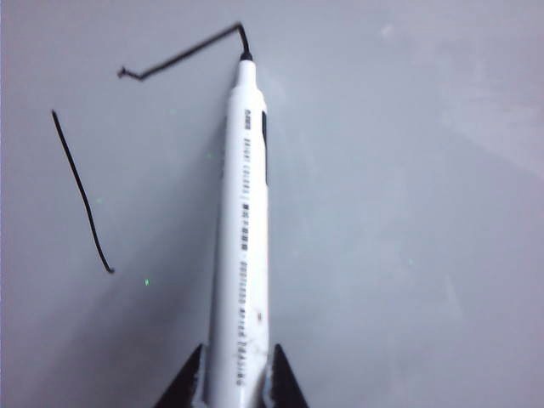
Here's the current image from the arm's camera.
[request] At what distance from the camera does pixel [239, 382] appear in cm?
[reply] 8.2 cm
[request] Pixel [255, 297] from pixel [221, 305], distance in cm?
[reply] 0.9 cm
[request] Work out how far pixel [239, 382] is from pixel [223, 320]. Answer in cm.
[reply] 1.5 cm
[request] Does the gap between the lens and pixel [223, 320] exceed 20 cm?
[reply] no
